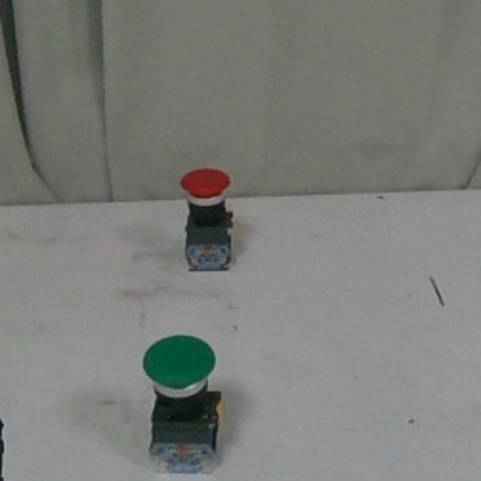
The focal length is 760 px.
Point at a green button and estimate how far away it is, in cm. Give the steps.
Location: (180, 361)
Edge pixels: (144, 361), (214, 361)
Span in pixels = 214 - 144 = 70 px
Real span: about 3.7 cm
Depth = focal length * real span / span in pixels = 760 * 3.7 / 70 = 40.2 cm
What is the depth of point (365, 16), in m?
0.604
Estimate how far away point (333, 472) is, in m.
0.427
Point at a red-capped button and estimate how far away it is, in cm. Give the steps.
Location: (203, 184)
Edge pixels: (182, 183), (230, 183)
Span in pixels = 230 - 182 = 48 px
Real span: about 3.6 cm
Depth = focal length * real span / span in pixels = 760 * 3.6 / 48 = 57.0 cm
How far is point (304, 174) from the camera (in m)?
0.695
